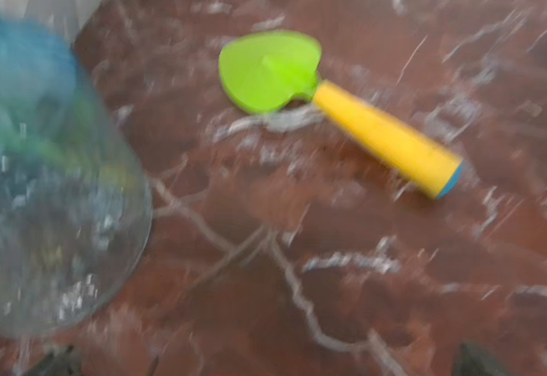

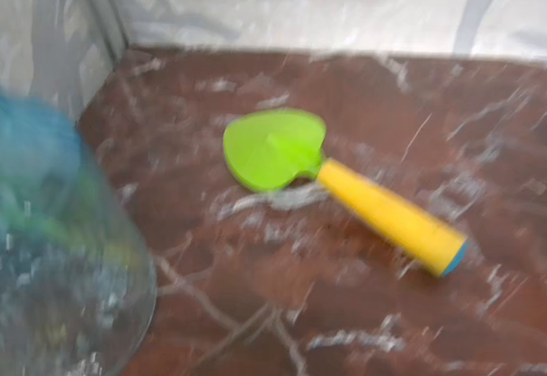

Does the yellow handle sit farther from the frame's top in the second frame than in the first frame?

Yes

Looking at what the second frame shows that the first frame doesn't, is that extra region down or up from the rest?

Up

